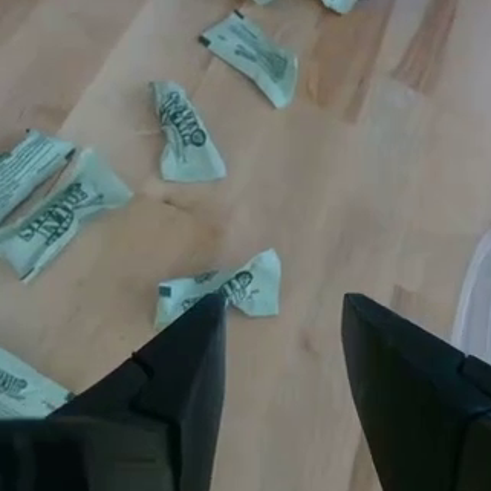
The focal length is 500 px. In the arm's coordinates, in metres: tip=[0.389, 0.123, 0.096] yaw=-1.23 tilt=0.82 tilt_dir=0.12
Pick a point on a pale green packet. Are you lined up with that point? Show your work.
Pale green packet: at (239, 42)
Where the gripper would land if lowered vertically: (214, 388)
Offset right in the picture ≈ 0.006 m
Offset up in the picture ≈ 0.181 m
Picture right, in the arm's axes = (cos(yaw), sin(yaw)) = (cos(-1.23), sin(-1.23)) = (0.334, -0.942)
Picture up, in the arm's axes = (-sin(yaw), cos(yaw)) = (0.942, 0.334)
Move = offset right × picture right + offset up × picture up = 0.006 × (0.334, -0.942) + 0.181 × (0.942, 0.334) = (0.173, 0.055) m
Goal = tip + move = (0.389, 0.123) + (0.173, 0.055) = (0.562, 0.178) m
Length of the move = √(0.173² + 0.055²) = 0.182 m
Lined up (within 0.02 m)? 0.182 ≥ 0.02, so no
